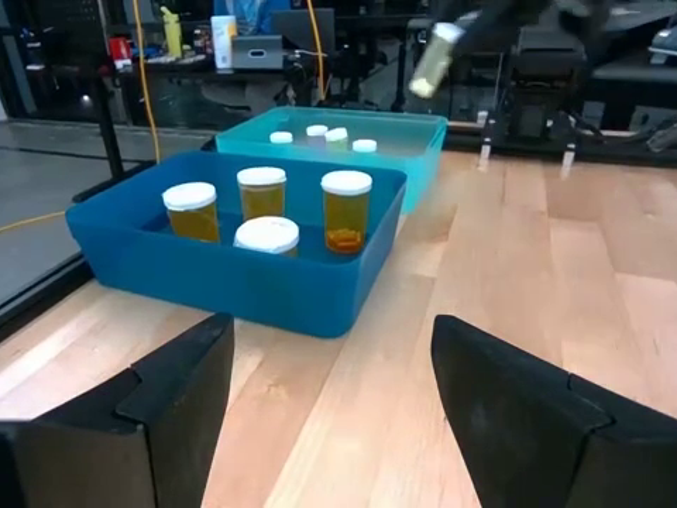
**Question:** Is the white cap at (188, 196) on the gripper's right or left side?
**Answer:** left

**Question:** Determine the left-right offset of the blue bin at (301, 294) from the fingertips. Give it in cm. Number only. Use signs: + is right.
**Answer:** -0.6

**Question:** In the direction the gripper is pointing, how far off is the blue bin at (301, 294)? Give it in cm. Number only.
**Answer:** 18.7

**Question:** How far forward must the end effector still travel before its fingertips draw even with the white cap at (188, 196)? Give it in cm. Number only.
**Answer:** 28.9

